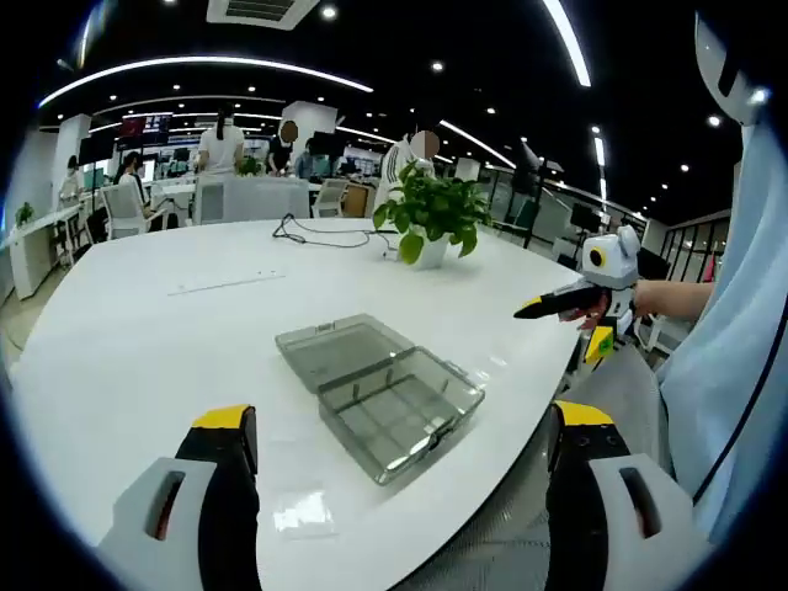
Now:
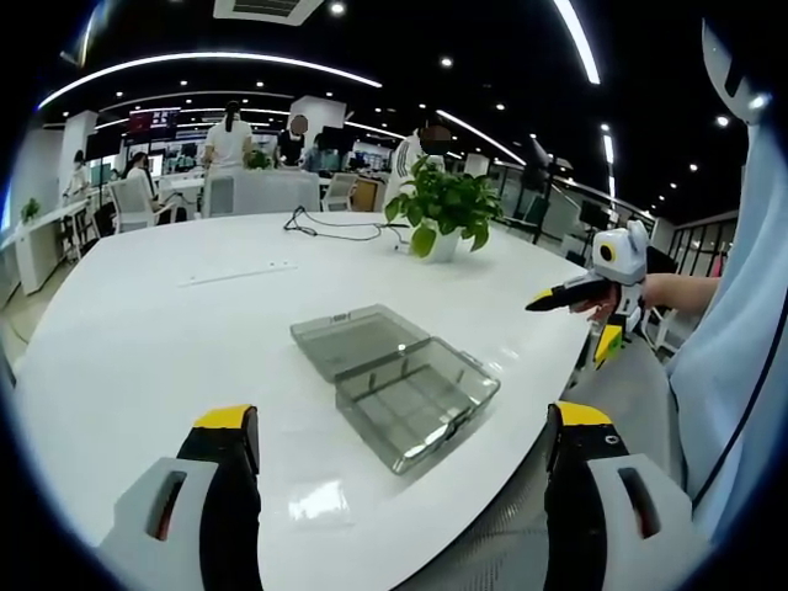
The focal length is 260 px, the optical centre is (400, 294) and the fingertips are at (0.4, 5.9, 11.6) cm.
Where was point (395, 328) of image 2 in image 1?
[380, 337]
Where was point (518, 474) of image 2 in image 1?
[502, 487]
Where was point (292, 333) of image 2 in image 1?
[277, 343]
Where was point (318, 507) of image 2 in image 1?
[302, 517]
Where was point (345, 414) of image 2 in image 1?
[328, 425]
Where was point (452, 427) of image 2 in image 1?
[435, 438]
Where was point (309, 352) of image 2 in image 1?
[294, 363]
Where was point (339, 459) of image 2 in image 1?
[322, 470]
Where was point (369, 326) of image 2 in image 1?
[354, 336]
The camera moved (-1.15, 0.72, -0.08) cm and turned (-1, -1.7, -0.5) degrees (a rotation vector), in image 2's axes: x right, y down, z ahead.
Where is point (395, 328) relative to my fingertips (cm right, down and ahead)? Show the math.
Match in image 1: (380, 337)
Lens distortion: small
Corrected for the turn = (380, 337) rotated by (1, 1.7, 0.5) degrees = (387, 332)
Disparity in x = 387 − 395 = -8 px, too small to triangulate
Estimated depth ≈ 38.3 cm
Right of the camera = (x − centre x) × depth / focal length = (395 − 400) × 38.3 / 260 = -0.7 cm
Down from the camera = (y − centre y) × depth / focal length = (328 − 294) × 38.3 / 260 = 5.0 cm
Offset = (right, down, depth) − fingertips = (-0.7, 5.0, 38.3) − (0.4, 5.9, 11.6) = (-1.1, -0.9, 26.7) cm
Would the fingertips close on that exact spot? no
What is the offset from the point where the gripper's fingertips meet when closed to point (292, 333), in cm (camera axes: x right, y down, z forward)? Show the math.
Match in image 1: (277, 343)
Lens distortion: small
Corrected for the turn = (277, 343) rotated by (1, 1.7, 0.5) degrees = (286, 337)
Disparity in x = 286 − 292 = -6 px, too small to triangulate
Estimated depth ≈ 32.0 cm
Right of the camera ≈ -14.2 cm
Down from the camera ≈ 5.1 cm
Offset = (right, down, depth) − fingertips = (-14.2, 5.1, 32.0) − (0.4, 5.9, 11.6) = (-14.6, -0.8, 20.4) cm
Would the fingertips close on that exact spot? no
